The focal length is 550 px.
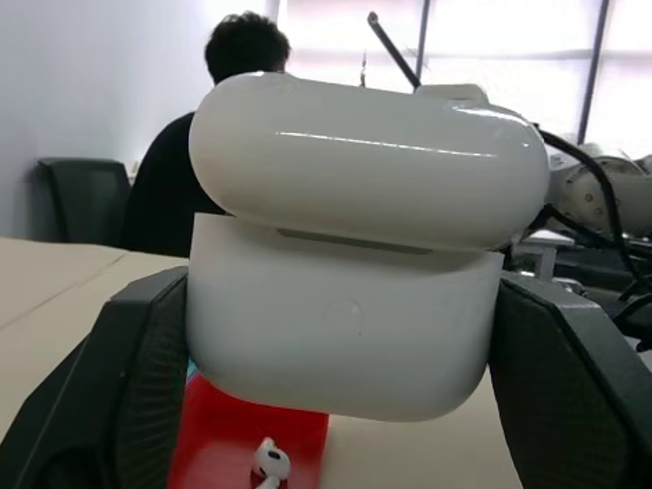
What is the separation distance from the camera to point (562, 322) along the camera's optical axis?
7.5cm

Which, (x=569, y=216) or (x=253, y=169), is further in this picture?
(x=569, y=216)

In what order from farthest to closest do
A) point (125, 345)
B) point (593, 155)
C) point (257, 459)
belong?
point (593, 155) → point (257, 459) → point (125, 345)

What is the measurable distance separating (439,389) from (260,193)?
42 millimetres

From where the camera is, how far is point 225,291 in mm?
87

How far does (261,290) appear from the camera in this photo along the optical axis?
0.285 feet

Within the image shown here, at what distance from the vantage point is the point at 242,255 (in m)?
0.09

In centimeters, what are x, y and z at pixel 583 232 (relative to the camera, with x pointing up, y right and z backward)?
(0.8, 17.0, -37.0)

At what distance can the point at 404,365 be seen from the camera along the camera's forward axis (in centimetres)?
8.6

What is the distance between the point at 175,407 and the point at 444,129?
5.8 centimetres

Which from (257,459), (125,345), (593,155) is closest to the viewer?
(125,345)

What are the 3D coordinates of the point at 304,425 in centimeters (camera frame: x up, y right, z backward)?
(-10.6, -1.3, -31.7)

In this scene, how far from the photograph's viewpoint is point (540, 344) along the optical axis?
0.08m

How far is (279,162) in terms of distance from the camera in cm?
7.7

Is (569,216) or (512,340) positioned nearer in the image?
(512,340)

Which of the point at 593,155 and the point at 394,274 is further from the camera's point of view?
the point at 593,155

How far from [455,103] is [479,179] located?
0.047 ft

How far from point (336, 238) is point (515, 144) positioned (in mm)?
30

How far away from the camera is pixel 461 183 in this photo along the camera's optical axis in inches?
3.03

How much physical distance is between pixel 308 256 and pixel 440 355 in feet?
0.08

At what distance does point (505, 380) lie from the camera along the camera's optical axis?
3.48 inches

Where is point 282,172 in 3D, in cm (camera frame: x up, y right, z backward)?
(1.0, -0.6, -7.7)
